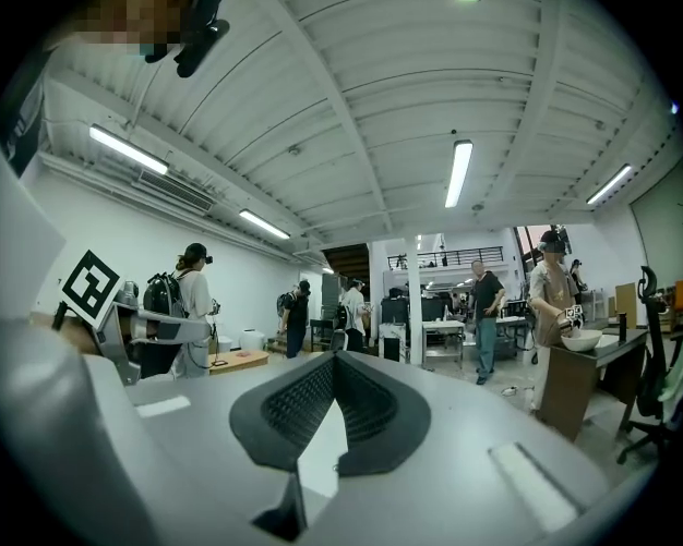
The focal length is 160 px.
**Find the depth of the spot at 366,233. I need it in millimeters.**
~3605 mm

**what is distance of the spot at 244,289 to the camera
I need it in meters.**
~3.463 m

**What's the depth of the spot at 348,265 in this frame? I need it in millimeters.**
~4708 mm

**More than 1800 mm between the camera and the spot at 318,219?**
yes

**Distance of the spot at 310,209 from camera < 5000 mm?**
yes

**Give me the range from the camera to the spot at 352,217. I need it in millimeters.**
~2714 mm

